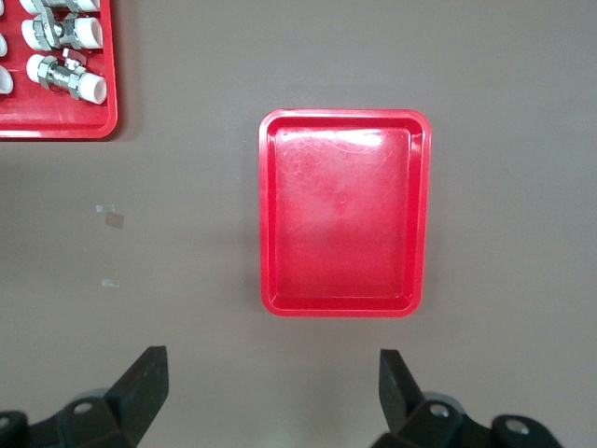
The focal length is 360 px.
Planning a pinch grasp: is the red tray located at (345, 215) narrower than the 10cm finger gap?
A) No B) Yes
A
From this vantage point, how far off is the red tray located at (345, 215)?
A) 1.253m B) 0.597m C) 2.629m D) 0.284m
B
